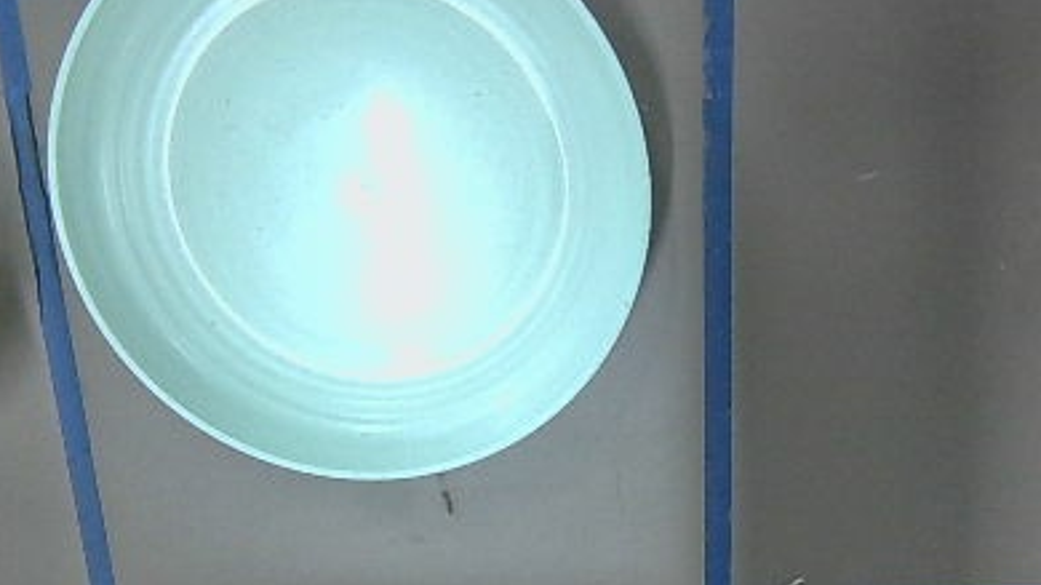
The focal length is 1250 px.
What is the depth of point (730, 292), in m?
0.44
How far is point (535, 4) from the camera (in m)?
0.39
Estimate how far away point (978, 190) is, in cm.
42.6
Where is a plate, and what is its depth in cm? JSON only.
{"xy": [353, 188], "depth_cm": 42.4}
